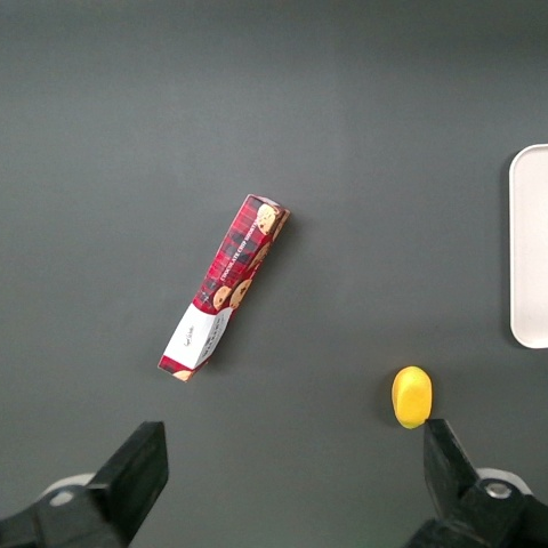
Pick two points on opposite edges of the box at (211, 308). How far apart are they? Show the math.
True span: about 23.8 cm
Edge pixels: (174, 376), (271, 200)
Span in the image = sqrt((271 - 174)^2 + (376 - 200)^2) = 201 px
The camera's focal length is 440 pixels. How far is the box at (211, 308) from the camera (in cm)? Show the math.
Distance from the camera = focal length * true span / span in the image = 440 * 23.8 / 201 = 52.1 cm
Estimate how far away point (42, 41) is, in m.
0.559
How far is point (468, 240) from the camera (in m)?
0.584
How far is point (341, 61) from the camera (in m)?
0.558
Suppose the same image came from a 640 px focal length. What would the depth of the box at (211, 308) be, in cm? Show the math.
Distance from the camera = focal length * true span / span in the image = 640 * 23.8 / 201 = 75.8 cm
